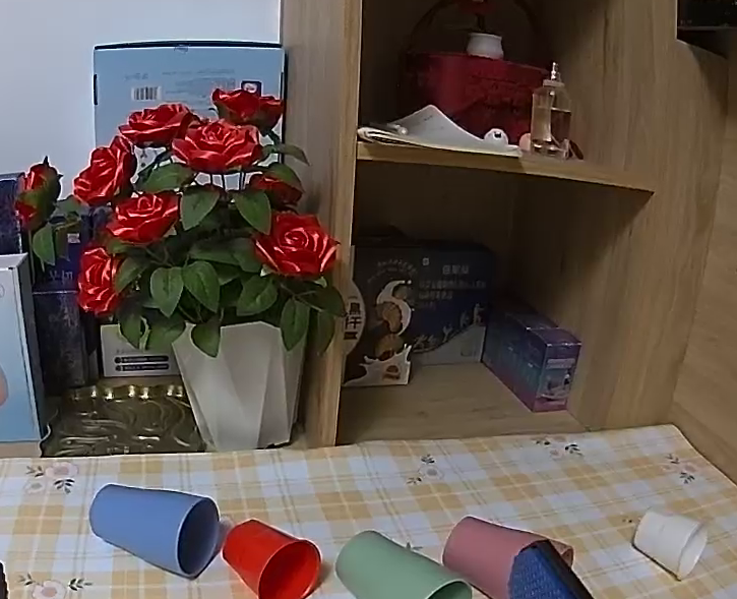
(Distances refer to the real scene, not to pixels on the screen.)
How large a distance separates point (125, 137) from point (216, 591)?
442 millimetres

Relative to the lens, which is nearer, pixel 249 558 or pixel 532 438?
pixel 249 558

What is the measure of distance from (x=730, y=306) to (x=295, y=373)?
1.978 ft

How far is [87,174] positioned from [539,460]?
618 millimetres

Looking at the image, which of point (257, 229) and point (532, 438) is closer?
point (257, 229)

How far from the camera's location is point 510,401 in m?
0.96

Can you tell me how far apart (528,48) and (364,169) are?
344mm

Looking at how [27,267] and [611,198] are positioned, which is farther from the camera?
[611,198]

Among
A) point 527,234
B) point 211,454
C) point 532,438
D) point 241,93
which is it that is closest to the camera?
point 241,93

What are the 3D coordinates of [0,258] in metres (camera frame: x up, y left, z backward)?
(0.060, 0.446, -0.673)

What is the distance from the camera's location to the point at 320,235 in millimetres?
600

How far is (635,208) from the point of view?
788 mm

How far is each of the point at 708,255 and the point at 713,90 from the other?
0.760 ft

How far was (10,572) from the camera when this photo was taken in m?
0.45

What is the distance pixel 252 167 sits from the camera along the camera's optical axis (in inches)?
21.40

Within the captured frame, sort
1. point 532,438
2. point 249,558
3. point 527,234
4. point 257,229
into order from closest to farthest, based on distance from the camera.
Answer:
point 249,558, point 257,229, point 532,438, point 527,234

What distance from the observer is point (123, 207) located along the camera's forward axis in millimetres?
544

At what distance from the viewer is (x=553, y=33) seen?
3.036 feet

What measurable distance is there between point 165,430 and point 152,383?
0.14 metres

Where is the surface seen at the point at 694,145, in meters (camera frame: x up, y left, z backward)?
(0.214, -0.447, -0.749)

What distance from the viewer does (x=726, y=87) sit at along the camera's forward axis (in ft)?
2.42

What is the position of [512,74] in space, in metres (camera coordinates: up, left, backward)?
(0.324, -0.217, -0.852)

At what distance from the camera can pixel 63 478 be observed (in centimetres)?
60.2
